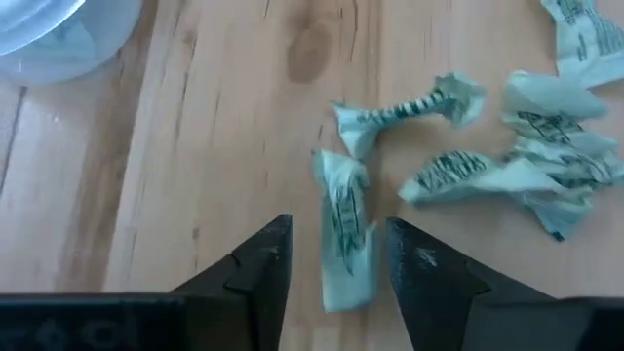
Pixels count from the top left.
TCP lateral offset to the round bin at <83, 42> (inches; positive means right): -3.9
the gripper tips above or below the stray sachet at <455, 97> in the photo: below
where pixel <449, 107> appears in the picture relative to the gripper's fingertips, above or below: above
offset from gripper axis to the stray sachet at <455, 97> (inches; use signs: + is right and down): 1.5, -1.7
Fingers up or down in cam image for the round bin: up
